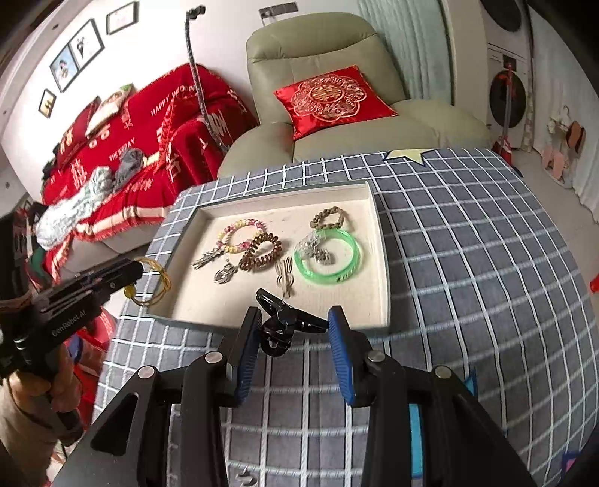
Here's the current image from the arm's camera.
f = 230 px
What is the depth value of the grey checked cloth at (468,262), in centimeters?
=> It's about 21.5 cm away.
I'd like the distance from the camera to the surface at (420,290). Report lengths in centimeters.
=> 21.6 cm or so.
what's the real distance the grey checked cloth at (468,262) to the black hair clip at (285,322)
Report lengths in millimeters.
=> Around 235 mm, point to point.
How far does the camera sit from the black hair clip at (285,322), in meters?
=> Approximately 0.117 m.
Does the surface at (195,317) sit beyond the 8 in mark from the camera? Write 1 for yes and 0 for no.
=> 1
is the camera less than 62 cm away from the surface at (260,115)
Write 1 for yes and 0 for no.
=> 0
